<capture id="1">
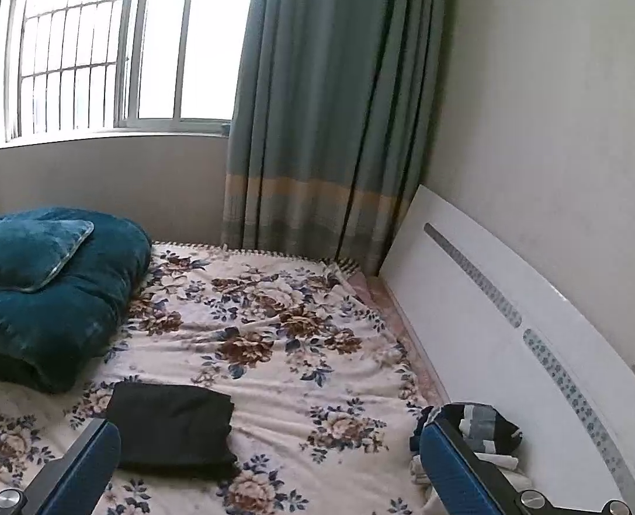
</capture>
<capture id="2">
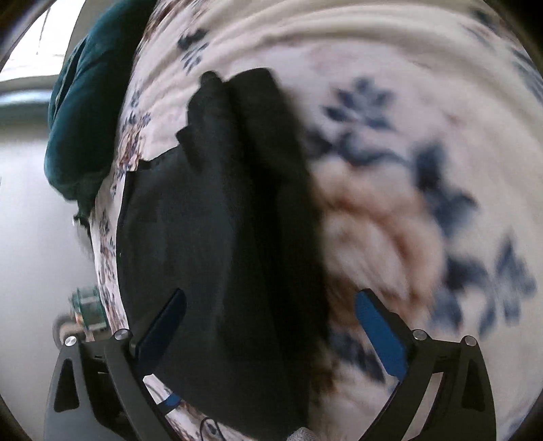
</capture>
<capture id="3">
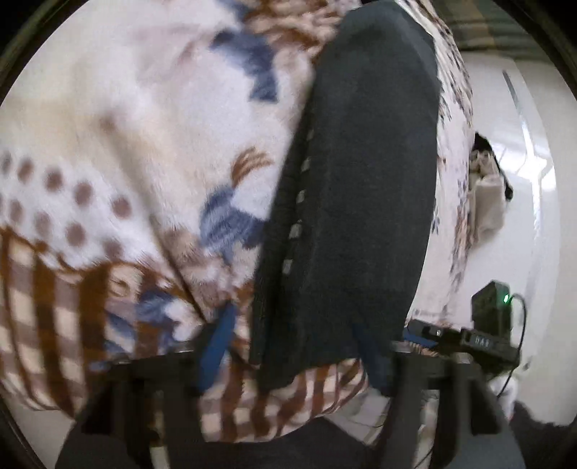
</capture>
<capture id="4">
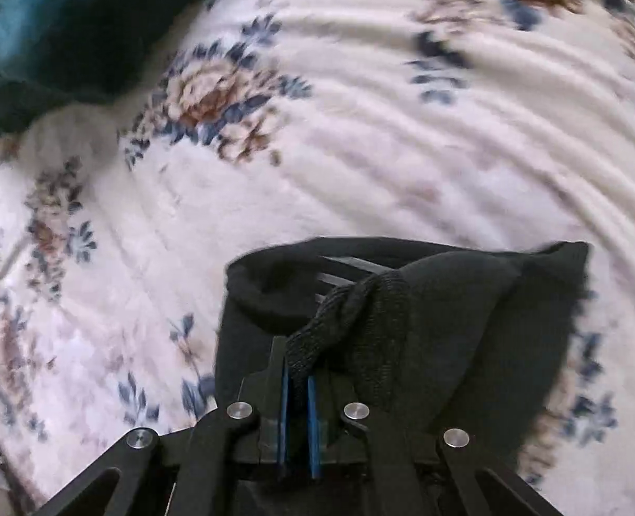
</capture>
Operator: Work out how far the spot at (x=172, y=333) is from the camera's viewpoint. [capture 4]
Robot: 27 cm.
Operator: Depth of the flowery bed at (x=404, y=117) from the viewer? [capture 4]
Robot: 23 cm.
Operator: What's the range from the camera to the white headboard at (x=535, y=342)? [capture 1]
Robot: 78 cm.
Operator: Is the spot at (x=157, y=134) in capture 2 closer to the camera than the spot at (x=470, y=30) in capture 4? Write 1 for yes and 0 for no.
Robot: 0
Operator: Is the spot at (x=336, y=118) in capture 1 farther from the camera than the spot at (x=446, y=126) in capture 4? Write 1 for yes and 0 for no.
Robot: 1
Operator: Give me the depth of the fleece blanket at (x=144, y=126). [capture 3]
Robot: 7 cm.
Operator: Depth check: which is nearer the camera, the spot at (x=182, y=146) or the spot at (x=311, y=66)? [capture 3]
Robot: The spot at (x=182, y=146).
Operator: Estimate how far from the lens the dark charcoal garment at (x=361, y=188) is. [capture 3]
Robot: 15 cm.
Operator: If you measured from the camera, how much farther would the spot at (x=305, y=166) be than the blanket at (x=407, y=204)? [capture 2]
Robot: 3 cm.
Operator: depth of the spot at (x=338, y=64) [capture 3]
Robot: 12 cm.
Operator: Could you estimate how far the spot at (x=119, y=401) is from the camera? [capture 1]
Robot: 71 cm.
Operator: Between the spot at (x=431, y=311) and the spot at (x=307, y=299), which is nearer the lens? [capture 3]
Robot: The spot at (x=307, y=299).
